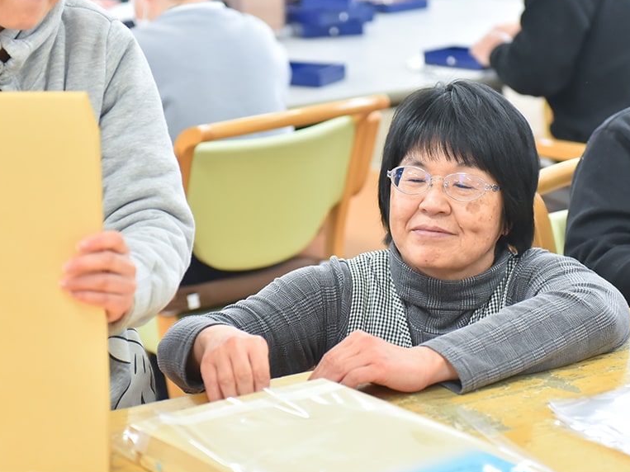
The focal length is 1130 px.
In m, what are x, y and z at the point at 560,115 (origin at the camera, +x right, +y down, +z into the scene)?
(0.69, -0.34, 3.13)

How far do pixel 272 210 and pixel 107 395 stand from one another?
4.40 feet

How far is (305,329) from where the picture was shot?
141 cm

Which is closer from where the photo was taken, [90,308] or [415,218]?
[90,308]

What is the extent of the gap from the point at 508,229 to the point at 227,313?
378 mm

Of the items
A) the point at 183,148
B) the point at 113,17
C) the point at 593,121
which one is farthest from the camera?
the point at 593,121

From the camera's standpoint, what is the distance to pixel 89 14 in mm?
1313

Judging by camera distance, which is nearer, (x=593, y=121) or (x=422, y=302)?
(x=422, y=302)

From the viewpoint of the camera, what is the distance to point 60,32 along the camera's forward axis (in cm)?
129

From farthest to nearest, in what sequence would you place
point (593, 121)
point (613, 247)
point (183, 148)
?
point (593, 121) > point (183, 148) > point (613, 247)

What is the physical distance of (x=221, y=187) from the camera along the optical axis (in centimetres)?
220

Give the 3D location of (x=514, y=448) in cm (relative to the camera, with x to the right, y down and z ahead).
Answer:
(18, 20, 103)

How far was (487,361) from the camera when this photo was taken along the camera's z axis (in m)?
1.18

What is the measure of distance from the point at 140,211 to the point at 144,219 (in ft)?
0.03

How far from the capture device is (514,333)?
1.22 metres

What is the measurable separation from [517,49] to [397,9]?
136 centimetres

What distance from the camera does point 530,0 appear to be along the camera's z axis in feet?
9.75

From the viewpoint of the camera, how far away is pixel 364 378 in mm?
1137

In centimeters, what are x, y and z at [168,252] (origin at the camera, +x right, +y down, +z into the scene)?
(-16, 2, 120)

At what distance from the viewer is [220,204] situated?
2.23 metres

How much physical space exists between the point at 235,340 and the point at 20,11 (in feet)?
1.35

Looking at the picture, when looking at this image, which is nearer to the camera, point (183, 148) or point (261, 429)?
point (261, 429)

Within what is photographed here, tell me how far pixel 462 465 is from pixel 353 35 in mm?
3027
